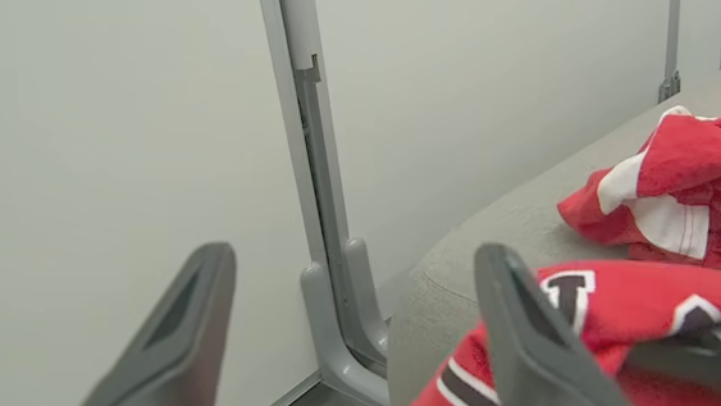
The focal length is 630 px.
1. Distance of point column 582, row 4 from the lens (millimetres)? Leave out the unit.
1179
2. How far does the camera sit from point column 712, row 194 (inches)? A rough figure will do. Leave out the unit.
17
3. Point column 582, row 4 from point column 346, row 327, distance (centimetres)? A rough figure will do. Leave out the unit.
76
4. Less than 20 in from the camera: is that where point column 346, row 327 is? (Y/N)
N
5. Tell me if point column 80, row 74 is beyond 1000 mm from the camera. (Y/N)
N
